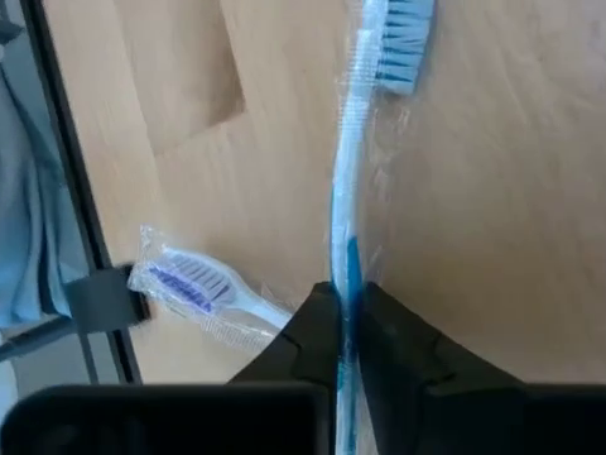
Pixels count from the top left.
Is the blue toothbrush @ (355, 166) less than 220 mm away from where the picture was taken?
=> Yep.
Please tell me the depth of the spot at (426, 285) as seen from the camera. I need it in millimeters. Answer in a sentence.
=> It's 103 mm away.
How far into the scene is the spot at (596, 379), counting from the camera? I need it in millimeters. Tell me briefly.
=> 87 mm.
Report the depth value at the spot at (422, 211). I need it in millimeters. Answer in a sentence.
=> It's about 101 mm away.
is the spot at (362, 153) behind the spot at (596, 152) depth-wise
=> Yep.
Tell me the distance from the viewpoint to the spot at (476, 269). I need it in millimeters. Tell me briefly.
=> Somewhere near 96 mm.
Find the real distance, not the image one, between the blue toothbrush @ (355, 166) and the spot at (476, 269). I need it in millimeters. Tell me briefly.
=> Approximately 39 mm.
What distance is the spot at (383, 87) from the camera at? I need it in millimeters. Answer in a sentence.
=> It's 100 mm away.
